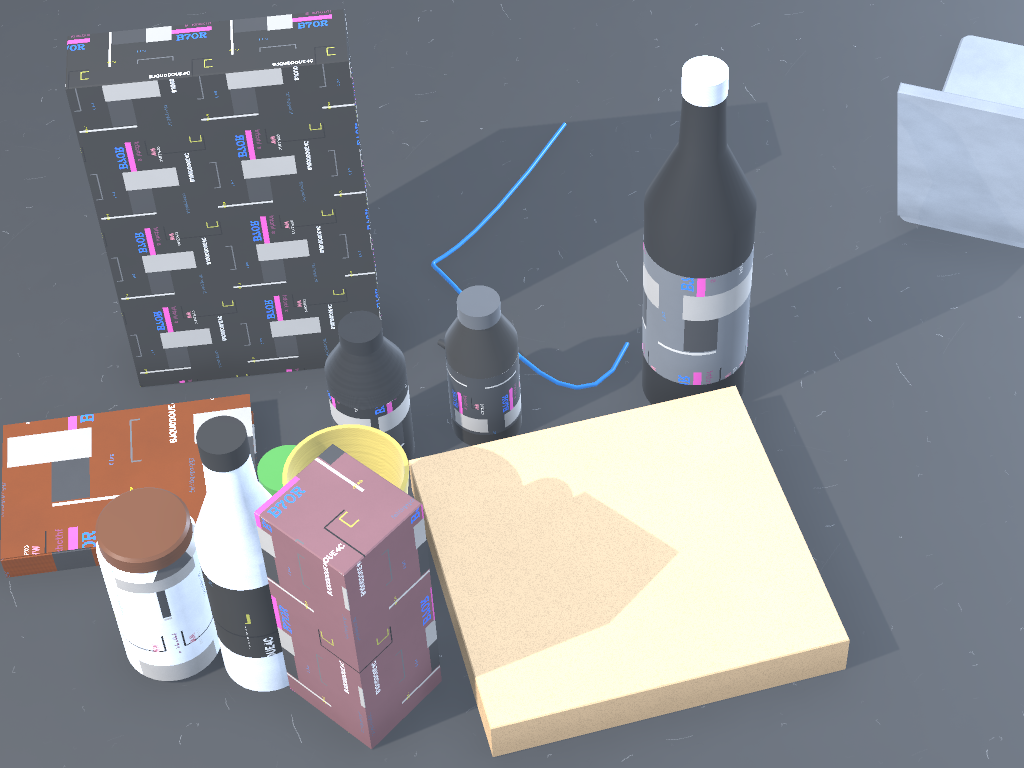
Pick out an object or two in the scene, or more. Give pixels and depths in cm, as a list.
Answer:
- box [623, 570]: 145.7 cm
- bottle [697, 250]: 145.4 cm

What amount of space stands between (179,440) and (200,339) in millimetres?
80

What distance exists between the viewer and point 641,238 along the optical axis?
1.712m

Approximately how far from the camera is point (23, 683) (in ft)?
4.782

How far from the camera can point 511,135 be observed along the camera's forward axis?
179.6 centimetres

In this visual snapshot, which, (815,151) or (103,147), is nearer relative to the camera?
(103,147)

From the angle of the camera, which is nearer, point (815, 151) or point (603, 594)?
point (603, 594)

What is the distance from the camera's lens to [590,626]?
4.687 ft

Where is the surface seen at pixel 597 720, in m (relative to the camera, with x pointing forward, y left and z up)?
(1.406, -0.055, -0.218)

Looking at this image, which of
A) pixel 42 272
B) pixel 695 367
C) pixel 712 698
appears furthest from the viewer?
pixel 42 272

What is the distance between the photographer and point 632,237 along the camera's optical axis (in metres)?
1.713

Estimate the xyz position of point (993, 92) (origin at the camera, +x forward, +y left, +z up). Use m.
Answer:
(1.791, -0.397, 0.240)

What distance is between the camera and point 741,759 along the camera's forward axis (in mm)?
1399

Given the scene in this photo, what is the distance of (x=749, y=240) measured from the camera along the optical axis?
4.832ft

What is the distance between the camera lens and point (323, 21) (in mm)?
1440

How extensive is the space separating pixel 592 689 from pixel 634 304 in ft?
1.228

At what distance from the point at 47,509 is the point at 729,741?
50.3 cm

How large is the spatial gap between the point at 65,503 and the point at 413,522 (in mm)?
341
